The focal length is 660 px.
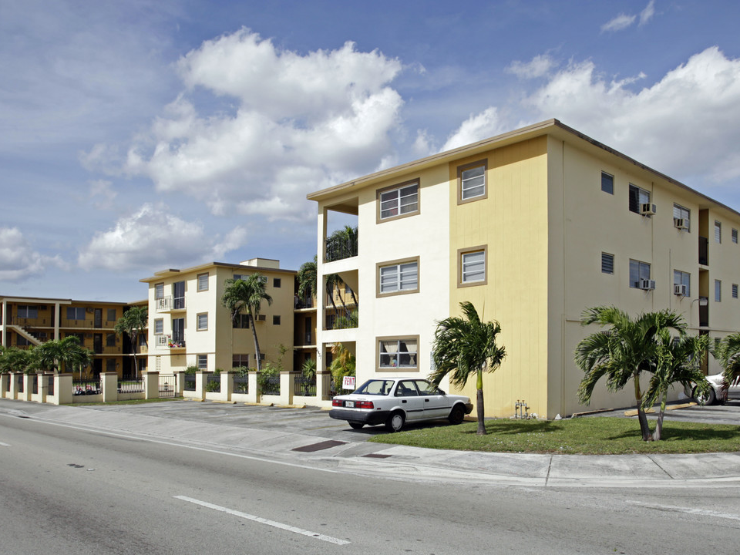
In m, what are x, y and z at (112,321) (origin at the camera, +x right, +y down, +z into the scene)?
(-27.42, 4.71, 69.78)

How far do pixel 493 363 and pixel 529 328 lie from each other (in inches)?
167

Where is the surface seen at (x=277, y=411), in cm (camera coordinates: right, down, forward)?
(-361, 524, 2575)

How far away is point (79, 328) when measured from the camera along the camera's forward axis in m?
67.4

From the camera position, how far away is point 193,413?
83.9 feet

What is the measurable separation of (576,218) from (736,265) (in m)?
15.8

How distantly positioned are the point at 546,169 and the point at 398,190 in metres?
6.59

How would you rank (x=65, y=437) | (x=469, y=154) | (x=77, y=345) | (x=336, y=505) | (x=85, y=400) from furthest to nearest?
(x=77, y=345) → (x=85, y=400) → (x=469, y=154) → (x=65, y=437) → (x=336, y=505)

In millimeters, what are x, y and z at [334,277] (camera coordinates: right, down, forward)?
(-1883, -21, 35333)

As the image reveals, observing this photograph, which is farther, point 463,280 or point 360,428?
point 463,280

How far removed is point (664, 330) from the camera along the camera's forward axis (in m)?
13.7

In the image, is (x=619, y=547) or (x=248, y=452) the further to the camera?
(x=248, y=452)

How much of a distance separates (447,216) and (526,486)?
13.7 meters

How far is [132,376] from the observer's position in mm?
69729

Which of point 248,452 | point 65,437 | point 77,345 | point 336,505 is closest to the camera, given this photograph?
point 336,505

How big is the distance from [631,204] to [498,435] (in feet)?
41.5

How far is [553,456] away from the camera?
1293cm

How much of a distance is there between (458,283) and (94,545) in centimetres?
1700

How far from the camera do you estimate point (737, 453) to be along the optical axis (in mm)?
12439

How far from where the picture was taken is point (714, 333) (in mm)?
29637

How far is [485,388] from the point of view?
842 inches

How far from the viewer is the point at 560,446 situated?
1360cm

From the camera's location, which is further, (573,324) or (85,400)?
(85,400)
